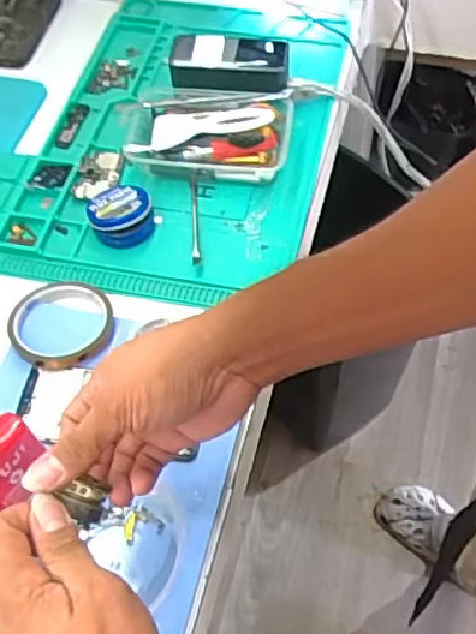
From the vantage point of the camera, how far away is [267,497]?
1295 mm

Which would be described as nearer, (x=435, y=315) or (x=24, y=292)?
(x=435, y=315)

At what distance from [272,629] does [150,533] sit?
0.798m

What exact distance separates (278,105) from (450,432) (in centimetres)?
87.6

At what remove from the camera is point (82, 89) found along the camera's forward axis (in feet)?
2.516

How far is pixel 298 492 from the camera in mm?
1303

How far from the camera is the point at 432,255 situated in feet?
1.125

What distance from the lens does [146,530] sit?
50.9cm

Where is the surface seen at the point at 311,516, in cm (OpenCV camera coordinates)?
(14.2, 38.5, 127.8)

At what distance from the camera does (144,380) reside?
1.193 feet

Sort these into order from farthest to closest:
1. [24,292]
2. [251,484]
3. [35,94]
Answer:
[251,484]
[35,94]
[24,292]

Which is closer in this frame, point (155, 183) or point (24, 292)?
point (24, 292)

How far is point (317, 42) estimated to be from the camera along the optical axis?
80.9cm

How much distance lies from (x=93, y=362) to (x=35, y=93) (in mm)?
360

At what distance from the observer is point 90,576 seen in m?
0.339

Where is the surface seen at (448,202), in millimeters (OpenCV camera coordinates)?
(107, -58, 338)

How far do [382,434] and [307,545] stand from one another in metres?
0.268

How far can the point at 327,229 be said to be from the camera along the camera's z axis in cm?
108.0

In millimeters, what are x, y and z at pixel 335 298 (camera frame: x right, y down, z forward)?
(52, -10, 357)

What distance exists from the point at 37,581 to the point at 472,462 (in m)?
1.162

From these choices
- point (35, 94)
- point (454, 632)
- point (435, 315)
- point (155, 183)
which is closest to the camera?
point (435, 315)

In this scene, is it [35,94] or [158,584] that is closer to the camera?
[158,584]

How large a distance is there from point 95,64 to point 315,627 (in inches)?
39.03
